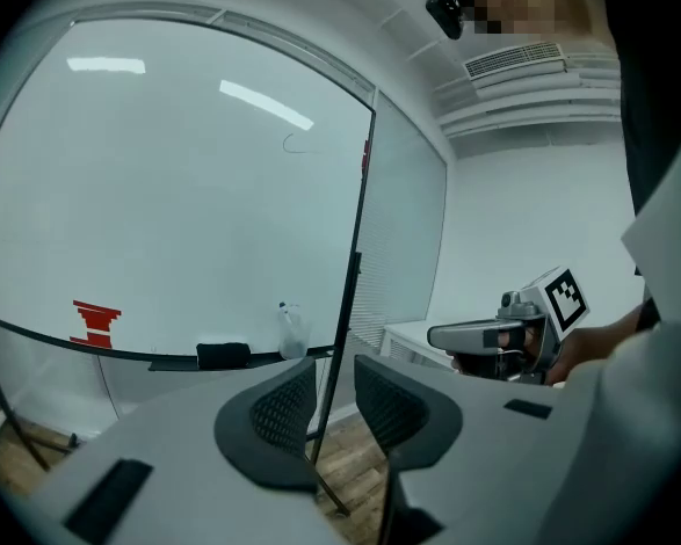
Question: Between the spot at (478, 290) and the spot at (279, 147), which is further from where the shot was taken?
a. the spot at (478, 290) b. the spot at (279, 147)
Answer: a

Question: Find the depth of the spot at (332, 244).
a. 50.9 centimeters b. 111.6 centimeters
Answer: a

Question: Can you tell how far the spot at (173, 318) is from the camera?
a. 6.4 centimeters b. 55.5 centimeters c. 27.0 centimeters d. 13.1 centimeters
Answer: c

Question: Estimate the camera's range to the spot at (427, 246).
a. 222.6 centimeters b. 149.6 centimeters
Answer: b

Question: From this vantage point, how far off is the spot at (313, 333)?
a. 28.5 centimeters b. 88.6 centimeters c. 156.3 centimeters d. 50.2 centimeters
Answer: d

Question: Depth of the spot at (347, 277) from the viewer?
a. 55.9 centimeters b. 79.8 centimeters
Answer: a

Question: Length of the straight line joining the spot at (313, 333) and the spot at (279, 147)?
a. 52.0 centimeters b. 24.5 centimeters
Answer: a

